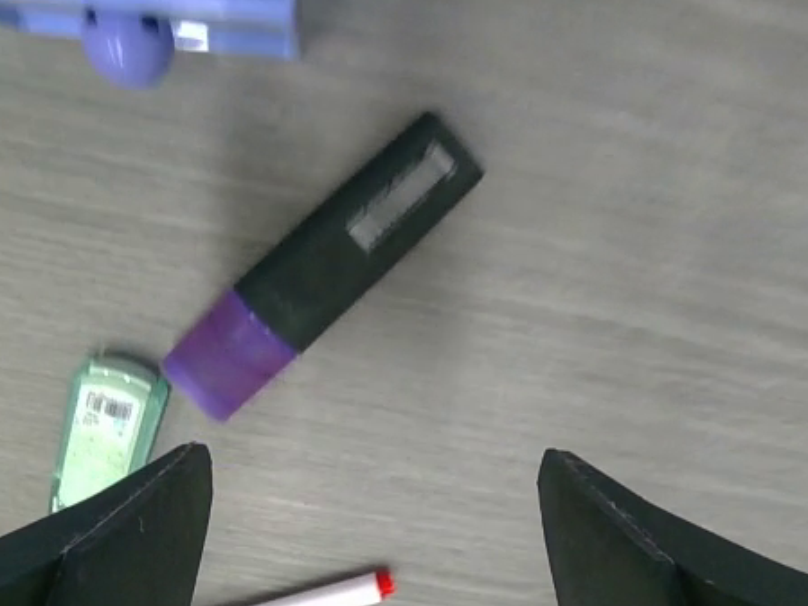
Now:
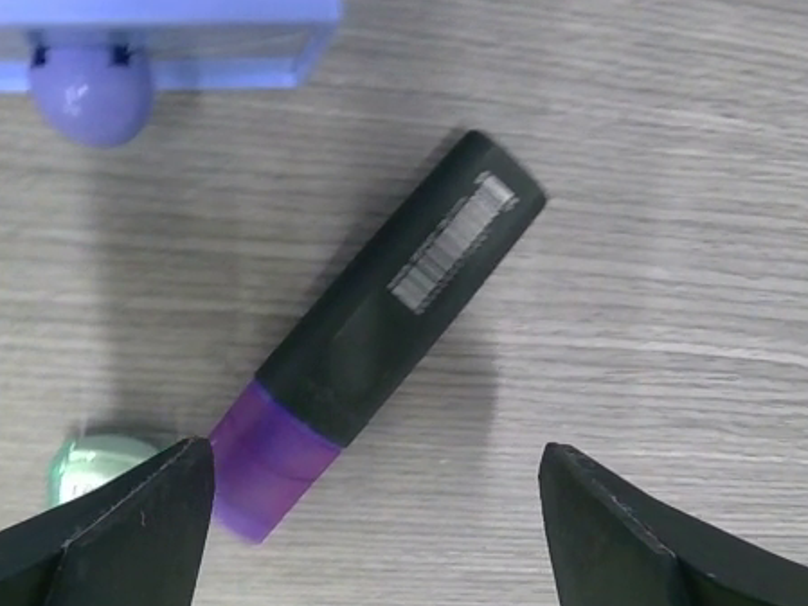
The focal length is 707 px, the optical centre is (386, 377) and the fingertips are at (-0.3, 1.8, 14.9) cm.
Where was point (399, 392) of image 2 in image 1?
[349, 316]
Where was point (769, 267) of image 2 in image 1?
[669, 254]
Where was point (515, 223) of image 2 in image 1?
[455, 189]
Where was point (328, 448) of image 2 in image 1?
[286, 352]
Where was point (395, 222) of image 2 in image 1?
[358, 177]
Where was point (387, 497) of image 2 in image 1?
[333, 403]
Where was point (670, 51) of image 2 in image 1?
[598, 65]
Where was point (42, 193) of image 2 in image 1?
[84, 119]
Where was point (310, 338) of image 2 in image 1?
[280, 262]
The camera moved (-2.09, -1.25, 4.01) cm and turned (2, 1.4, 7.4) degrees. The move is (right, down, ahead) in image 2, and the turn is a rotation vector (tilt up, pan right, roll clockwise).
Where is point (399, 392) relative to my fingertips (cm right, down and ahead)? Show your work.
Match in image 1: (349, 316)
Lens distortion: small
With the camera's turn undone = (349, 316) rotated by (-2, -1.4, -7.4) degrees = (326, 347)
Disparity in x = 326 - 399 = -73 px
Pixels from centre = 326 - 386 = -60 px
Depth = (focal length · move right - pixels from centre · move ahead) / disparity = (707 · (-2.09) - (-60) · 4.01) / (-73) = (-1477.63 - (-240.6)) / (-73) = -1237.03 / (-73) = 16.9 cm
Right of the camera = (x - centre x) · depth / focal length = (399 - 386) · 16.9 / 707 = 0.3 cm
Down from the camera = (y - centre y) · depth / focal length = (392 - 377) · 16.9 / 707 = 0.4 cm
Offset = (right, down, depth) - fingertips = (0.3, 0.4, 16.9) - (-0.3, 1.8, 14.9) = (0.6, -1.4, 2.0) cm
Between the fingers? no
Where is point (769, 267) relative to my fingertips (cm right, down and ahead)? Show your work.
Match in image 1: (669, 254)
Lens distortion: small
With the camera's turn undone = (669, 254) rotated by (-2, -1.4, -7.4) degrees = (631, 247)
Disparity in x = 631 - 769 = -138 px
Pixels from centre = 631 - 386 = 245 px
Depth = (focal length · move right - pixels from centre · move ahead) / disparity = (707 · (-2.09) - 245 · 4.01) / (-138) = (-1477.63 - 982.45) / (-138) = -2460.08 / (-138) = 17.8 cm
Right of the camera ≈ 9.8 cm
Down from the camera ≈ -2.8 cm
Offset = (right, down, depth) - fingertips = (9.8, -2.8, 17.8) - (-0.3, 1.8, 14.9) = (10.1, -4.6, 2.9) cm
Between the fingers? no
